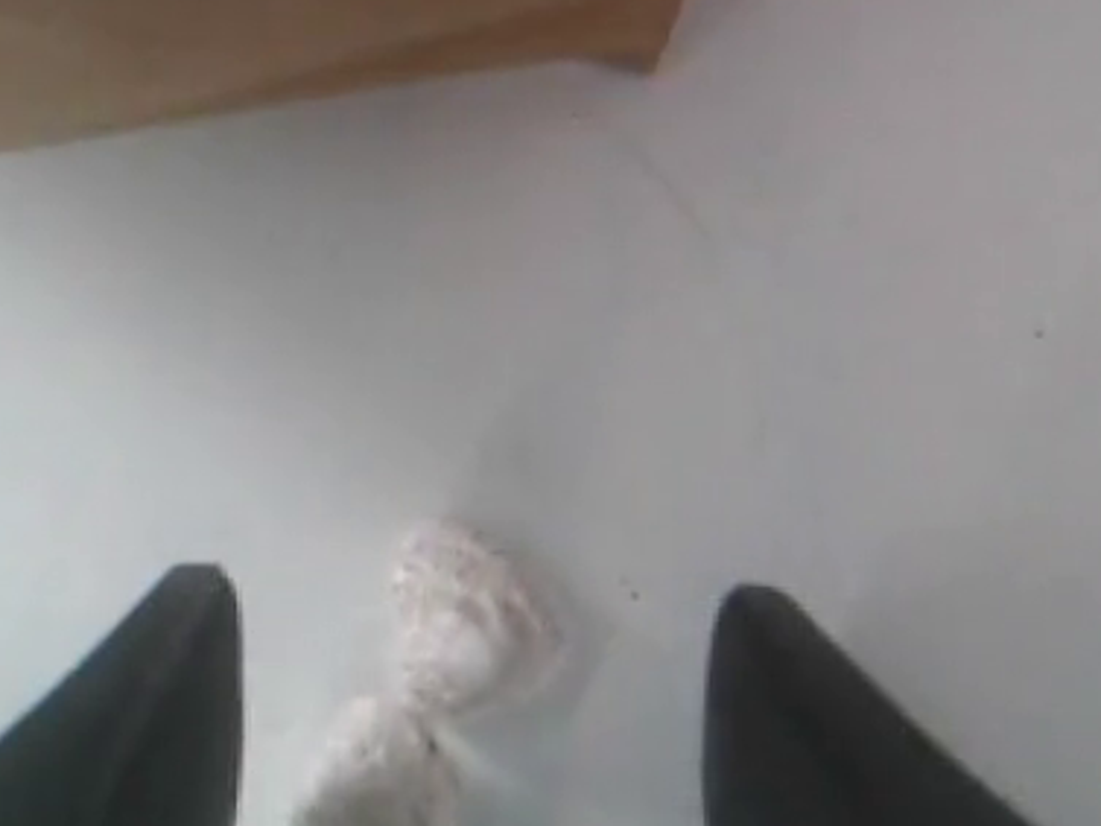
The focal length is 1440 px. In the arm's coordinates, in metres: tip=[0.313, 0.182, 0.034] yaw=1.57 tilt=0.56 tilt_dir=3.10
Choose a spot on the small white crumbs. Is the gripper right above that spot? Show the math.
Small white crumbs: at (386, 783)
Where the gripper would land: (470, 693)
Gap right in the picture ≈ -0.007 m
Gap up in the picture ≈ -0.009 m
Picture right, in the arm's axes = (cos(yaw), sin(yaw)) = (cos(1.57), sin(1.57)) = (0.001, 1.000)
Picture up, in the arm's axes = (-sin(yaw), cos(yaw)) = (-1.000, 0.001)
Move = gap right × picture right + gap up × picture up = -0.007 × (0.001, 1.000) + (-0.009) × (-1.000, 0.001) = (0.009, -0.007) m
Goal = tip + move = (0.313, 0.182) + (0.009, -0.007) = (0.322, 0.175) m
Distance to move = √(0.009² + (-0.007)²) = 0.011 m
Lined up (within 0.02 m)? 0.011 < 0.02, so yes
